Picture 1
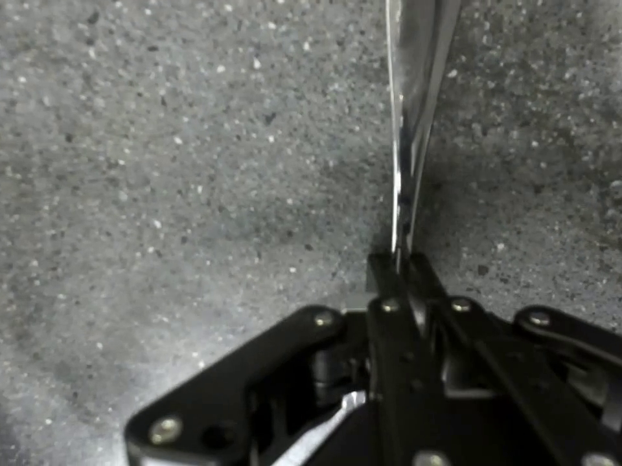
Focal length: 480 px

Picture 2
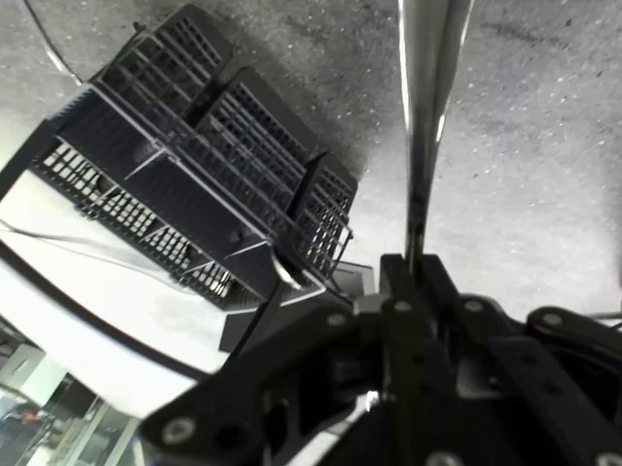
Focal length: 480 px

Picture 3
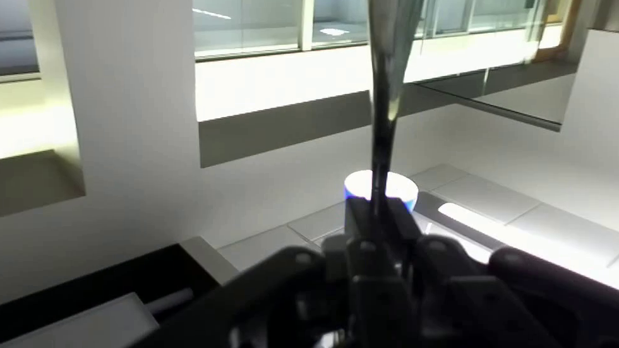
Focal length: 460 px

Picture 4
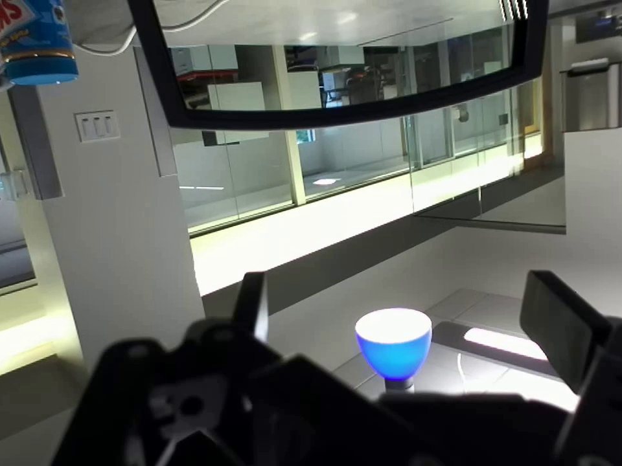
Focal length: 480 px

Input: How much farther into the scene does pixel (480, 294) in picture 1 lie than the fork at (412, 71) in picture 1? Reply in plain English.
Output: The depth gap between the fork at (412, 71) in picture 1 and the farther pixel (480, 294) in picture 1 is 3.6 cm.
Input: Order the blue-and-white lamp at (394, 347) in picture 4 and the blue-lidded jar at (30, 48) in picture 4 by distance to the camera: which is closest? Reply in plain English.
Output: Comparing how far the blue-and-white lamp at (394, 347) in picture 4 and the blue-lidded jar at (30, 48) in picture 4 are from the camera, the nearer is the blue-lidded jar.
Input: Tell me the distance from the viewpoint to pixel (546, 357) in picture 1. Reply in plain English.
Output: Measured from the camera, pixel (546, 357) in picture 1 is 11.4 cm away.
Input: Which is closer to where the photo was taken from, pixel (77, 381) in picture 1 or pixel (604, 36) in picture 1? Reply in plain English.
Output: Comparing how far pixel (77, 381) in picture 1 and pixel (604, 36) in picture 1 are from the camera, the nearer is pixel (604, 36) in picture 1.
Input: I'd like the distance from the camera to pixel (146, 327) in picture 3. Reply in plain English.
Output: The range from the camera to pixel (146, 327) in picture 3 is 191.0 cm.
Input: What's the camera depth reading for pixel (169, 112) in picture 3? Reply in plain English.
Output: Pixel (169, 112) in picture 3 appears at a camera distance of 210.9 cm.
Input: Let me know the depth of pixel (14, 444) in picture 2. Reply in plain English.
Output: The distance between the lens and pixel (14, 444) in picture 2 is 395.4 cm.
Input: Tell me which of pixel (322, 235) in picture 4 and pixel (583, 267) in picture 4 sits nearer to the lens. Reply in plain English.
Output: Of pixel (322, 235) in picture 4 and pixel (583, 267) in picture 4, the one in front from the camera's view is pixel (583, 267) in picture 4.
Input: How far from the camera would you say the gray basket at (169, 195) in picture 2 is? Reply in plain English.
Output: Measured from the camera, the gray basket at (169, 195) in picture 2 is 37.9 cm away.
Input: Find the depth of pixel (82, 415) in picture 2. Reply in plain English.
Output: The camera sees pixel (82, 415) in picture 2 at a depth of 415.7 cm.
